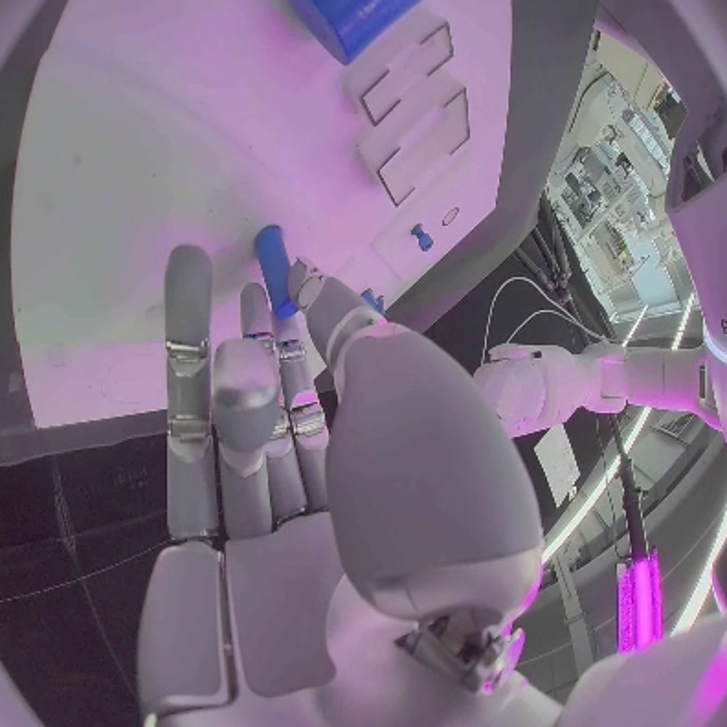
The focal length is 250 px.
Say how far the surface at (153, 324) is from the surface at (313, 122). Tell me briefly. Roughly 131 millimeters.
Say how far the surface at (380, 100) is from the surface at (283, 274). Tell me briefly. Roughly 86 millimeters.
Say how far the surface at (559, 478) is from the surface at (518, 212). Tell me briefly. Roughly 1095 millimeters.
